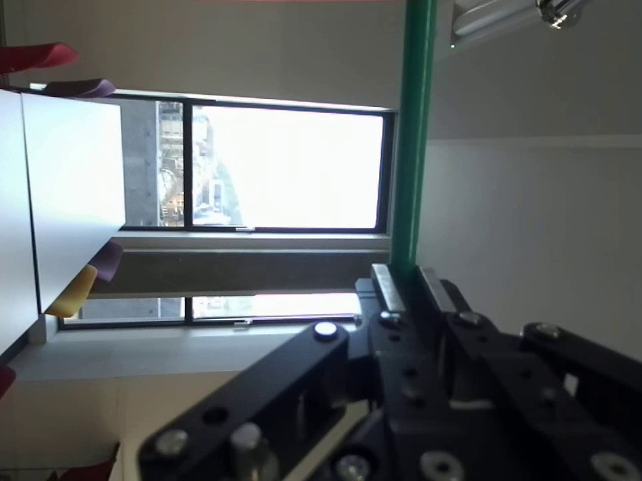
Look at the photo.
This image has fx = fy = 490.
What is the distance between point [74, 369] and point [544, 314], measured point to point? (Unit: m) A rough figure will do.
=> 4.0 metres
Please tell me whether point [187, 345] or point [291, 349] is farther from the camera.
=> point [187, 345]
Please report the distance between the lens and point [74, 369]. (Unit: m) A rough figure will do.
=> 4.4 metres
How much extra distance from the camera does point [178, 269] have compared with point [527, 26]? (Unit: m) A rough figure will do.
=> 2.6 metres
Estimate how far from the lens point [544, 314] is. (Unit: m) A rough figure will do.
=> 2.0 metres
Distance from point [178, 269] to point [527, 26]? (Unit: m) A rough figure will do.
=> 3.7 metres
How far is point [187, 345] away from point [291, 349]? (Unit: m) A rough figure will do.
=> 5.0 metres
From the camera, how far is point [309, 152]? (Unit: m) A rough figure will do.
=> 4.7 metres
